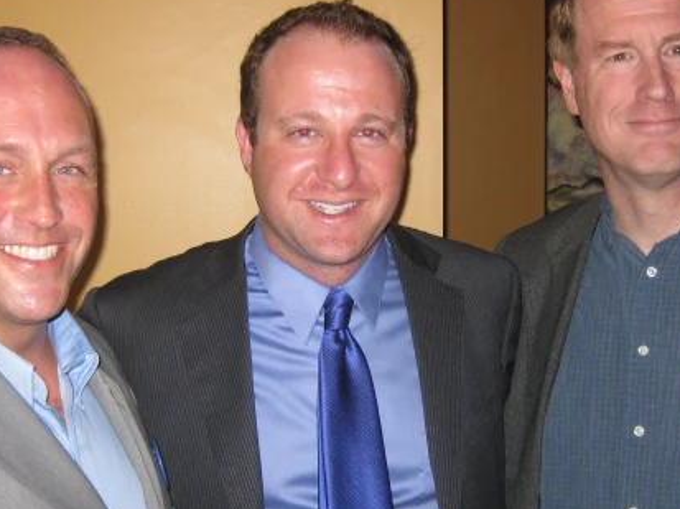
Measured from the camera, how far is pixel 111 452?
1.45m

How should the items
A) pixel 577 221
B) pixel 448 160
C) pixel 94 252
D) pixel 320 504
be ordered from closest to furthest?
pixel 320 504, pixel 577 221, pixel 94 252, pixel 448 160

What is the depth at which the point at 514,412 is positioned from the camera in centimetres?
193

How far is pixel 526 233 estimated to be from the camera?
2197 mm

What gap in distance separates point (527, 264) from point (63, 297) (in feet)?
3.83

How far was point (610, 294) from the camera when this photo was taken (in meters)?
1.85

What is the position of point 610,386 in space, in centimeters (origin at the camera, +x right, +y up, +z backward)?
(58, -28, -176)

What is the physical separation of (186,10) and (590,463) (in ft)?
5.37

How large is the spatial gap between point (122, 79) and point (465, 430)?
1.40 m

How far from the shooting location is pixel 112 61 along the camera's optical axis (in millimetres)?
2375

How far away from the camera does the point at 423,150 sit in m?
2.48

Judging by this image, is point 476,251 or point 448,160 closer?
point 476,251

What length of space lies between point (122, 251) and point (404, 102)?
3.32 feet

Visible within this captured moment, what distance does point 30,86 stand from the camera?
4.57ft

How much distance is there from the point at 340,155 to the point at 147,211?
885 mm

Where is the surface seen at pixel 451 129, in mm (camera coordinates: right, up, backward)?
(659, 732, -4946)

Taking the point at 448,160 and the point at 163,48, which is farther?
the point at 448,160

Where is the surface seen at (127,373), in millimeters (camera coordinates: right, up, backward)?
(-468, -261, -1767)

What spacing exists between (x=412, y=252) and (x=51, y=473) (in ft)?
3.42

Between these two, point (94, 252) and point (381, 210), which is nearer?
point (381, 210)

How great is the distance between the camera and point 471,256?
6.64ft

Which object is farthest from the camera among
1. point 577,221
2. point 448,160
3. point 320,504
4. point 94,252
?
point 448,160

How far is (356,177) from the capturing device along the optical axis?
5.68ft
